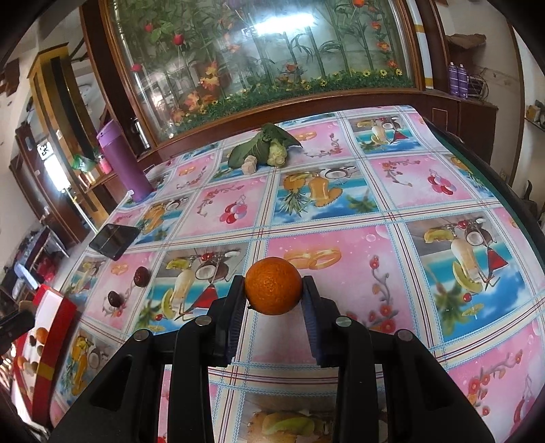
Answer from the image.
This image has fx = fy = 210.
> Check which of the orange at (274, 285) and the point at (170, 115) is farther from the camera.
point at (170, 115)
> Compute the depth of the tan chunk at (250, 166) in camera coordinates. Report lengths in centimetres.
35.1
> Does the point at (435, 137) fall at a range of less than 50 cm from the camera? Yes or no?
yes
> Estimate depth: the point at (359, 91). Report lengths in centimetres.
88.8
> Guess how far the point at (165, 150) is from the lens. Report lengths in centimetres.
126.3
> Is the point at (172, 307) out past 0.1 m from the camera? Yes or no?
yes
